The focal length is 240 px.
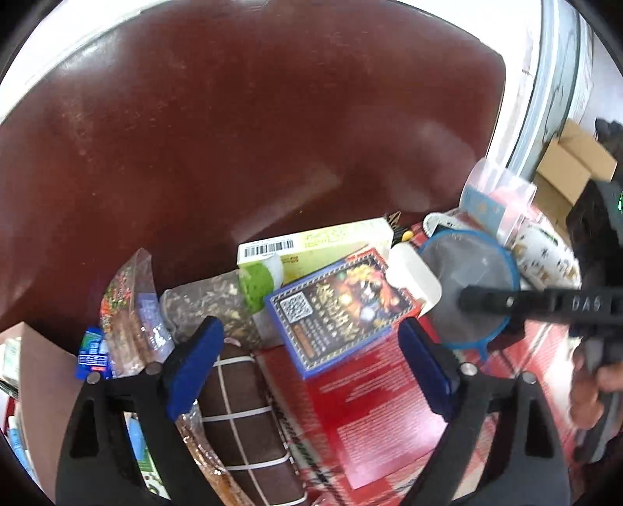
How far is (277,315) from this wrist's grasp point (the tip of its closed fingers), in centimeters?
2.7

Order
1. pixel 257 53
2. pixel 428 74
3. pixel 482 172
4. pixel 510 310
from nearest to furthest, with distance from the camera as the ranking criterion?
pixel 257 53, pixel 510 310, pixel 428 74, pixel 482 172

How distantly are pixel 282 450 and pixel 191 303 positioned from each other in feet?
0.407

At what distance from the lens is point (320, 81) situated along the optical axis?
0.384 feet

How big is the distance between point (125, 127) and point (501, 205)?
33.5 cm

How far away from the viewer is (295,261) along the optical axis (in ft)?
0.562

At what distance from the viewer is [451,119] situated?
183 millimetres

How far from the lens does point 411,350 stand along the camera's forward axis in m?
0.095

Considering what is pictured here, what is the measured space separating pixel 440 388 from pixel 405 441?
3.63 inches

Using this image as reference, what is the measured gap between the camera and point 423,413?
12.2cm

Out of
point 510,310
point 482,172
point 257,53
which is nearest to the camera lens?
point 257,53

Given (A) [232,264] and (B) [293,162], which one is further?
(A) [232,264]

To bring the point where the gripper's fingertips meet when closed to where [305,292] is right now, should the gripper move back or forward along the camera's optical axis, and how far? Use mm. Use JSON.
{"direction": "forward", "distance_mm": 23}

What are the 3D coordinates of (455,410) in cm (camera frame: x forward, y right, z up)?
(5.3, 4.5, -4.9)

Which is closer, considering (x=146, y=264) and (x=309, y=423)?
(x=146, y=264)

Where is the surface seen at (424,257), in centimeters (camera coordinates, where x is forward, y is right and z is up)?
(20.0, 10.2, -0.3)

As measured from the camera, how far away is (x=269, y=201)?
16.6cm

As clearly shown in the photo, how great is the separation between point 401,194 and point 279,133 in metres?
0.150

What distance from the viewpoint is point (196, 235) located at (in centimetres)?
15.4

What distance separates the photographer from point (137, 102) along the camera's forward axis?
3.07 inches

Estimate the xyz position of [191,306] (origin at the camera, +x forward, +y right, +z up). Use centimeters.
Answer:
(15.7, -8.9, -3.9)

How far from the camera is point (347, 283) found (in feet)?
0.516

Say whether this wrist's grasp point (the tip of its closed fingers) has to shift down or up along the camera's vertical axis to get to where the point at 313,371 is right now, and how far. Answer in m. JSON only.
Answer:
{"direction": "down", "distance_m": 0.033}

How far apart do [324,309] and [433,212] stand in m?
0.229

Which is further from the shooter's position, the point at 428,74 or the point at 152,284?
the point at 428,74

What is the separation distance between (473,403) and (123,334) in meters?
0.188

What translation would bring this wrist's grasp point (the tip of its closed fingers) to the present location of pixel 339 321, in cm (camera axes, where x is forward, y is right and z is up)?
(1.2, 1.7, -0.7)
